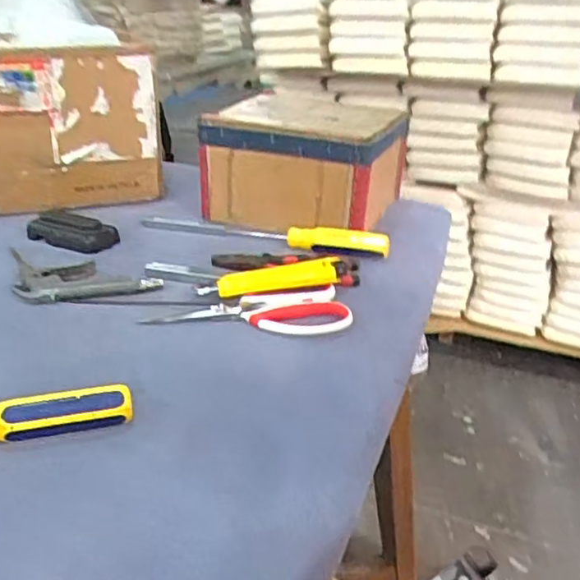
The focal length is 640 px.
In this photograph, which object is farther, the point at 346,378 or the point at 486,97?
the point at 486,97

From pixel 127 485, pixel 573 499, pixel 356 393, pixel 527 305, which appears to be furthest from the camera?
pixel 527 305

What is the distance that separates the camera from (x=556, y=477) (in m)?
1.496

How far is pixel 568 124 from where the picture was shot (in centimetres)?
151.6

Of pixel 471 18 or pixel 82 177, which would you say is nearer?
pixel 82 177

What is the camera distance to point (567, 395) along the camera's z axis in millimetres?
1757

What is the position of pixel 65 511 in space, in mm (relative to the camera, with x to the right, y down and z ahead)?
(-130, 128, 367)

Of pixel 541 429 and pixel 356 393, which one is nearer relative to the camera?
pixel 356 393

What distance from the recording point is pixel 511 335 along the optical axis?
1.876m

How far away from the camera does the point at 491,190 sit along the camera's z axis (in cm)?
169.0

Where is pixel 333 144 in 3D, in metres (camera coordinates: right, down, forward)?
(0.048, -0.161, 0.702)

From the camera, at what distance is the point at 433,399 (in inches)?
68.65

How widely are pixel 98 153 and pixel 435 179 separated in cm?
108.9

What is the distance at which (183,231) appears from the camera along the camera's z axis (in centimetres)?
77.7

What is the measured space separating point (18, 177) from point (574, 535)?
1.263 m

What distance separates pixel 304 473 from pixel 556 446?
1.380m

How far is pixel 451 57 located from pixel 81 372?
1269mm

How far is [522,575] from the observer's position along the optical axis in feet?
4.090

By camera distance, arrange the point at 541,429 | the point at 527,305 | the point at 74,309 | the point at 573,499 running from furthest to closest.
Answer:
the point at 527,305
the point at 541,429
the point at 573,499
the point at 74,309

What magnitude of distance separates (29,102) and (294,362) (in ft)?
1.627

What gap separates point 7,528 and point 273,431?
0.596 ft

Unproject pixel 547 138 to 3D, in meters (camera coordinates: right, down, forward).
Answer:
(0.620, -0.365, 1.538)

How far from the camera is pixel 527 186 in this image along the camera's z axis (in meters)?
1.644
